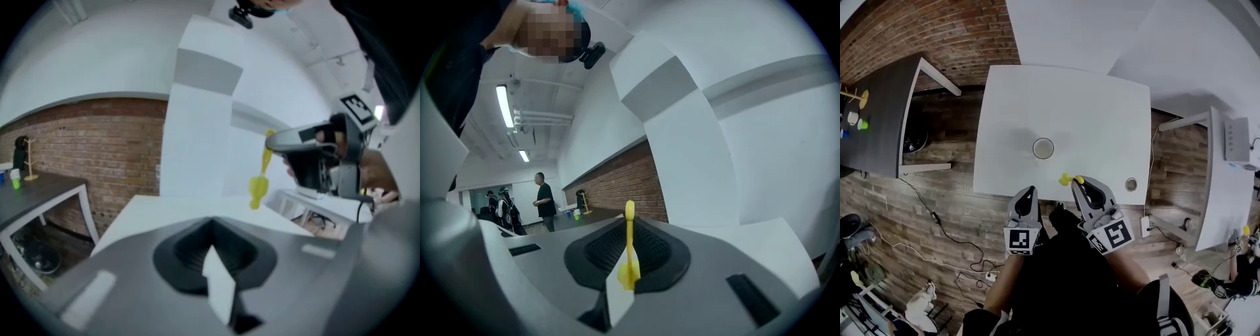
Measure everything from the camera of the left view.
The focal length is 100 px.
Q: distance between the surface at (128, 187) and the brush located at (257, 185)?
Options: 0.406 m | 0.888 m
0.888 m
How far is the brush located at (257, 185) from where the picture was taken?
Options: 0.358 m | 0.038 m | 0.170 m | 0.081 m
0.170 m
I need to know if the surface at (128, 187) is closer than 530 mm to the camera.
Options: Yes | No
No
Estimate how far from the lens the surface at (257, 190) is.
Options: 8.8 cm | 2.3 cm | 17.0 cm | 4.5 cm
17.0 cm
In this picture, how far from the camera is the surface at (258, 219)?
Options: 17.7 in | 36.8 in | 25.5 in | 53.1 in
17.7 in
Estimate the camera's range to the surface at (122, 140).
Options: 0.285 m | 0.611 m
0.611 m
